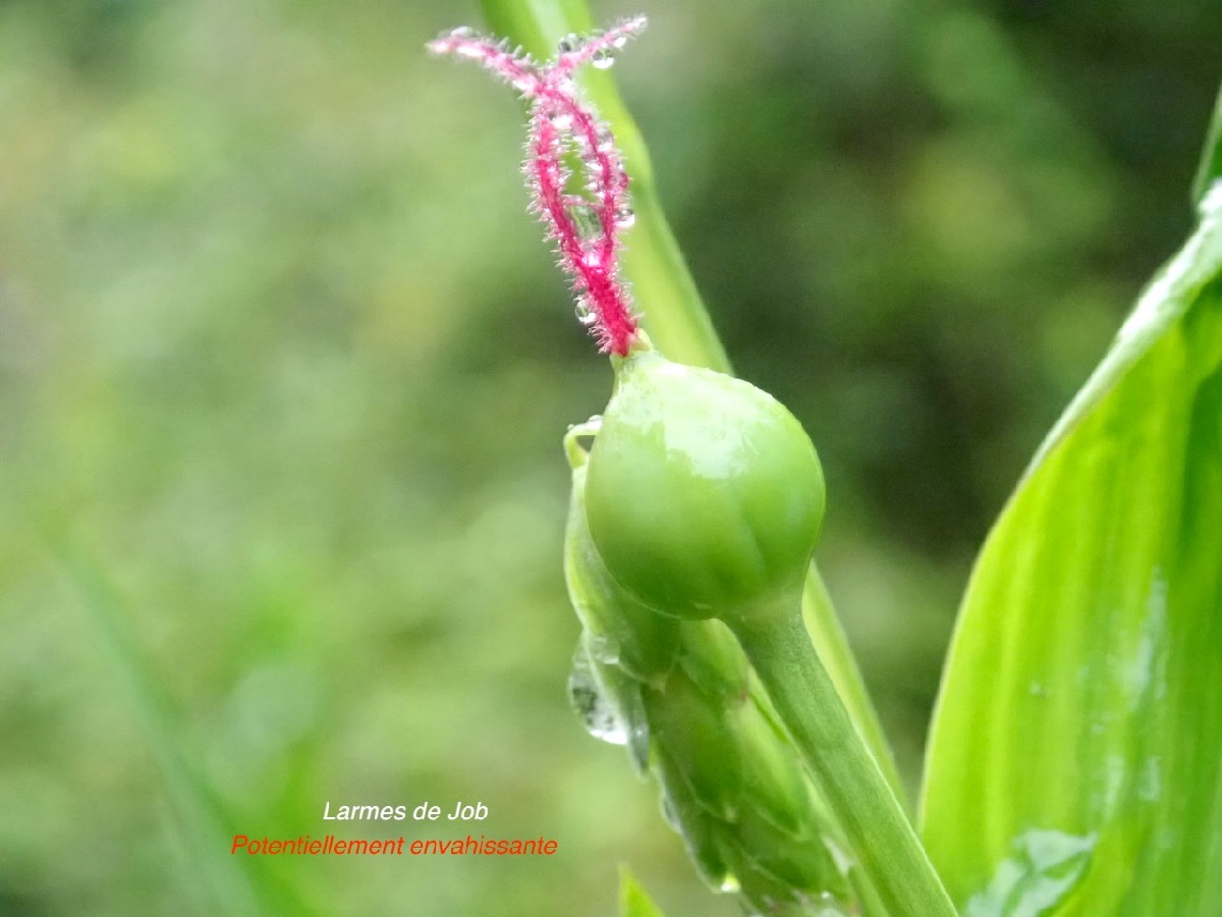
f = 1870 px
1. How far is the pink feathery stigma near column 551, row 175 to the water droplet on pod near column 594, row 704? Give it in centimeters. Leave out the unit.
2.1
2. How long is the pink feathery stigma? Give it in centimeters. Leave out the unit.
1.2
